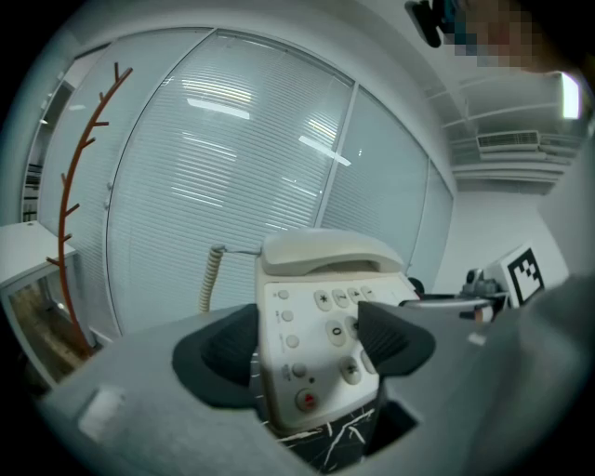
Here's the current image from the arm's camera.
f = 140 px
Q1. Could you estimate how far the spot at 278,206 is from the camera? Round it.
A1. That's 0.70 m.

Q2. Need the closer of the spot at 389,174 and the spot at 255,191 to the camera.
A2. The spot at 255,191 is closest.

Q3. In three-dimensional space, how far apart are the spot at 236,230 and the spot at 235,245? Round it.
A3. Around 0.08 m, point to point.

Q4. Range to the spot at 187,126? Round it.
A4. Roughly 0.46 m.

